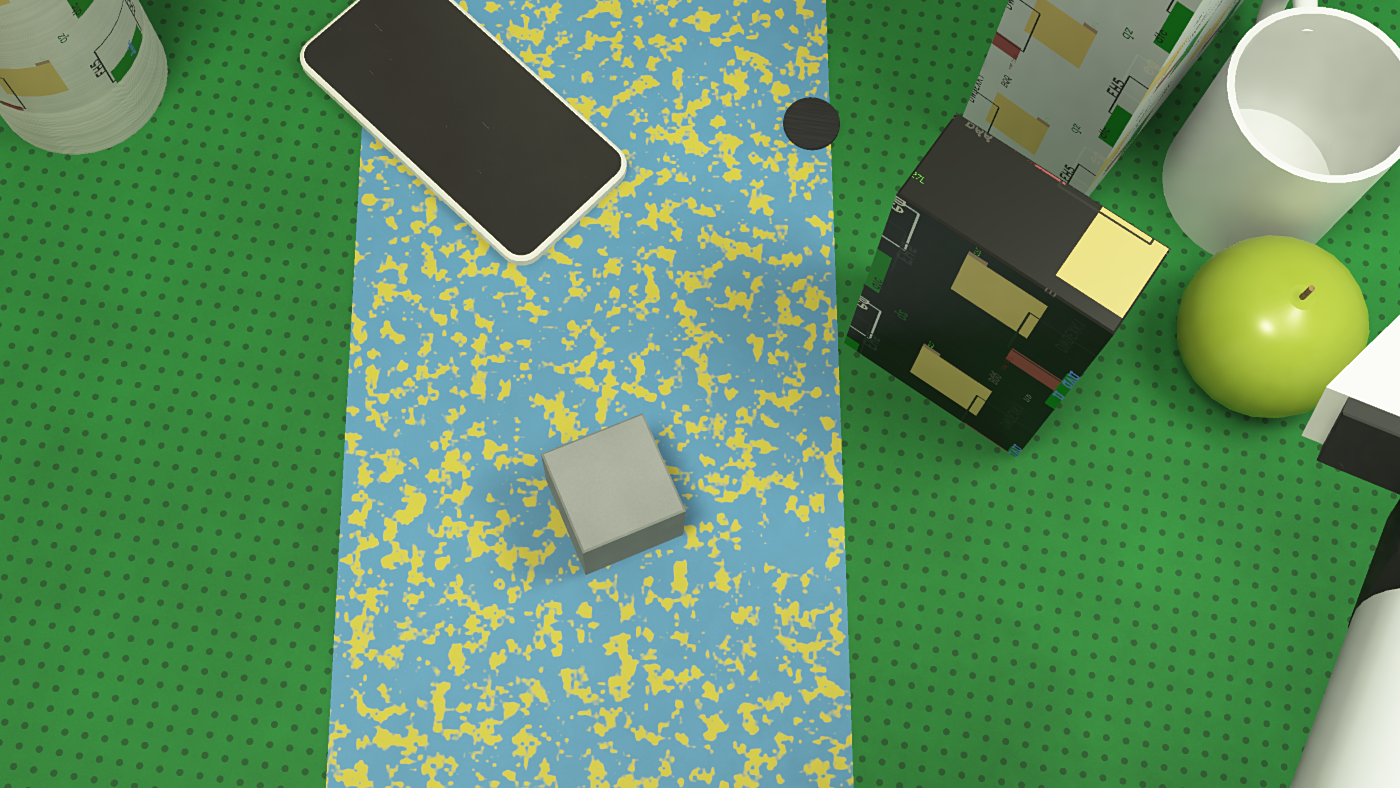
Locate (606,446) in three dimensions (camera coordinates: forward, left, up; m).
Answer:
(0.679, 0.037, -0.021)

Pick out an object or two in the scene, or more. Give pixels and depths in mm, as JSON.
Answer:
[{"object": "coin", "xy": [811, 123], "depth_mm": 770}, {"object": "phone", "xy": [466, 120], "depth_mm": 758}]

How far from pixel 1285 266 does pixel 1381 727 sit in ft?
1.129

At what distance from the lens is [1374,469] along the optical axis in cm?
44.4

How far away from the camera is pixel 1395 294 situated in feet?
2.489

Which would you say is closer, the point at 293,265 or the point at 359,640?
the point at 359,640

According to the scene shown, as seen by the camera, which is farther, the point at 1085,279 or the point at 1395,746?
the point at 1085,279

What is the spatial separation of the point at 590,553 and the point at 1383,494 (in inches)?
13.31

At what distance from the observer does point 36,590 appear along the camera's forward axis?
2.290 feet

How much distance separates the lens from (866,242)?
29.80 inches

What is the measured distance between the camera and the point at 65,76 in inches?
27.38

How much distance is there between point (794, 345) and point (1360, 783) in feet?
1.305

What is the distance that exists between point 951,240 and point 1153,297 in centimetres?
19.3

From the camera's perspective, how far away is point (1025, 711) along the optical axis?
69.8 cm

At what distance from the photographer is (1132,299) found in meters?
0.583

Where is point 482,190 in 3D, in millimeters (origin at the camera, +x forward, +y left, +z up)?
(748, 94, 88)

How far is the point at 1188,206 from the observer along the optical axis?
748 millimetres

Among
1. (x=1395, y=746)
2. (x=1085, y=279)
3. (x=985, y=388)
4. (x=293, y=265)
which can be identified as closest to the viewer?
(x=1395, y=746)
